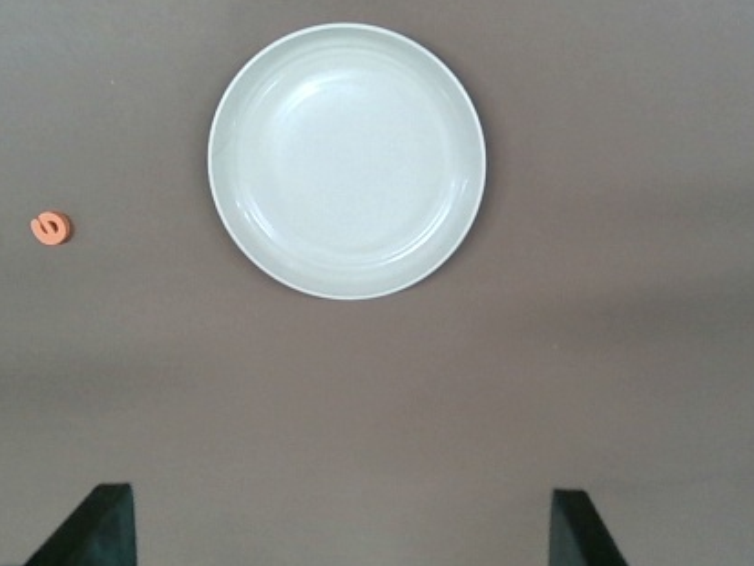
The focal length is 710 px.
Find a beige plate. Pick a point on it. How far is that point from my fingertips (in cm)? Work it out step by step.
Where the fingertips would meet: pixel (348, 504), depth ~ 16.4 cm
Beige plate: pixel (347, 161), depth ~ 52.0 cm
Ahead = object depth - fingertip depth = 52.0 - 16.4 = 35.6 cm
Right of the fingertips ~ -2.4 cm
Down from the fingertips ~ -12.3 cm
Distance = sqrt(ahead**2 + right**2 + down**2) = sqrt(35.6**2 + (-2.4)**2 + (-12.3)**2) = 37.7 cm
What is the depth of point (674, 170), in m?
0.517
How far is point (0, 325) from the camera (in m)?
0.563
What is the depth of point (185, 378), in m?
0.570
